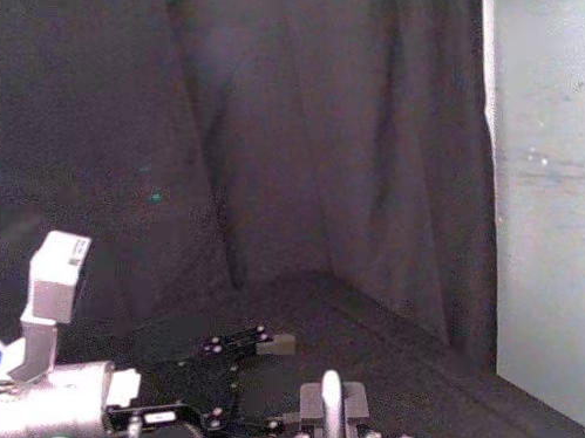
pixel (107,14) distance from lens ... 66 cm
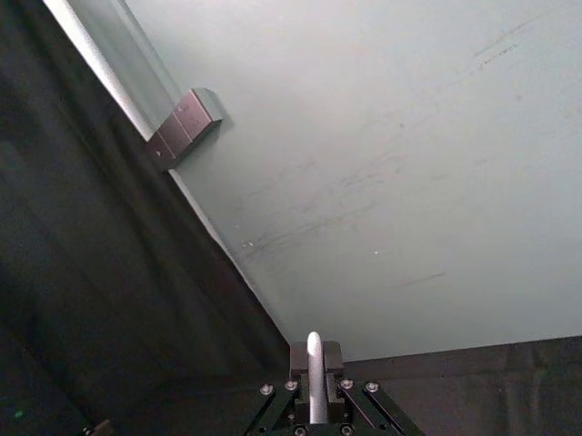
pixel (545,25) distance from lens ... 48 cm
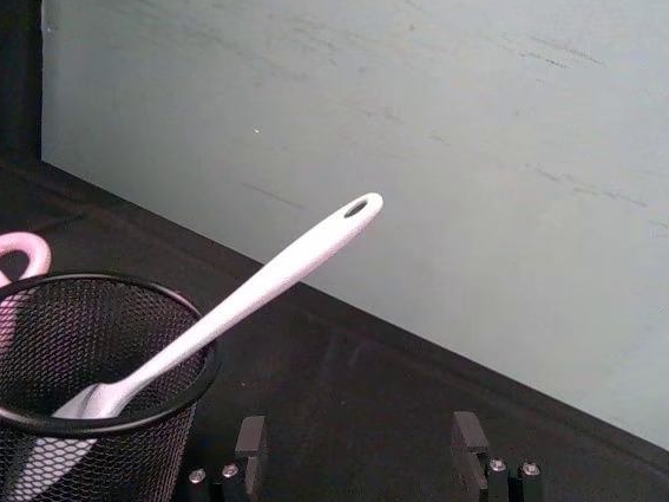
pixel (517,111) distance from lens ... 62 cm
